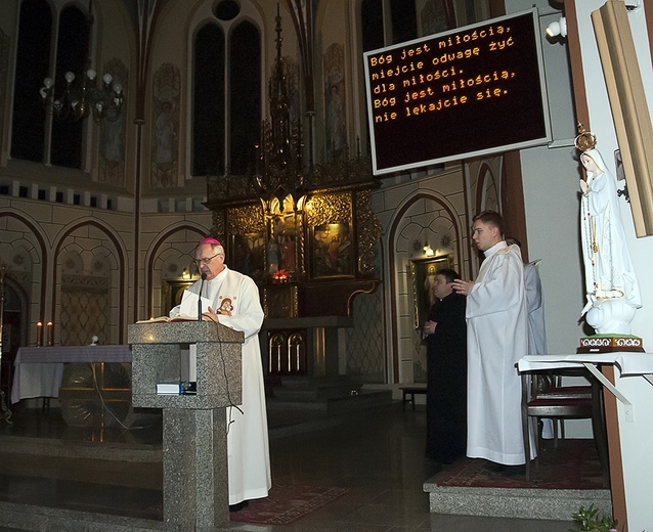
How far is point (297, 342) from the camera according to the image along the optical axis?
12453mm

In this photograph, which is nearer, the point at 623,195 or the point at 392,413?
the point at 623,195

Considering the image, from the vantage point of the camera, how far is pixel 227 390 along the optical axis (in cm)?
393

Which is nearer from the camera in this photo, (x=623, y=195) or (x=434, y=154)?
(x=623, y=195)

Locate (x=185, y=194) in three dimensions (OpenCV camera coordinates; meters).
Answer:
(-3.36, -1.70, 15.12)

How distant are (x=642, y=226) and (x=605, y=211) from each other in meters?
0.20

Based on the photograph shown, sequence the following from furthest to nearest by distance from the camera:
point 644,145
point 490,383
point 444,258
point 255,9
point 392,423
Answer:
point 255,9, point 444,258, point 392,423, point 490,383, point 644,145

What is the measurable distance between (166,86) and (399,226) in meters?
7.09

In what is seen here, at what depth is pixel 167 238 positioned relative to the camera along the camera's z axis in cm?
1494

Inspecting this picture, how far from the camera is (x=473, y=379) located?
4.57 metres

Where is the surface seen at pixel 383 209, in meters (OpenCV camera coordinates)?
(1.19, -1.19, 13.27)

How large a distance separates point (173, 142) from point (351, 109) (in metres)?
4.53

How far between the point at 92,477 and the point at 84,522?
1.64 meters

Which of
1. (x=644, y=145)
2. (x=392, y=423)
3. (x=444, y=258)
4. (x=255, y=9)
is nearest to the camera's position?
(x=644, y=145)

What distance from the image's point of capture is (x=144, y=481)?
5480 mm

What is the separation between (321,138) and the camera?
47.7ft

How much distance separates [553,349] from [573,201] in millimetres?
1482

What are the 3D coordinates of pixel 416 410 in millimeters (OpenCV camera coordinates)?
(1643, 2656, 11602)

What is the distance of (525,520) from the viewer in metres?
3.77

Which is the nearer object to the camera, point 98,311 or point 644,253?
point 644,253

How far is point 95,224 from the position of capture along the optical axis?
14.2m

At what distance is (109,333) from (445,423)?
10654mm

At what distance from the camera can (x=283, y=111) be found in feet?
45.1
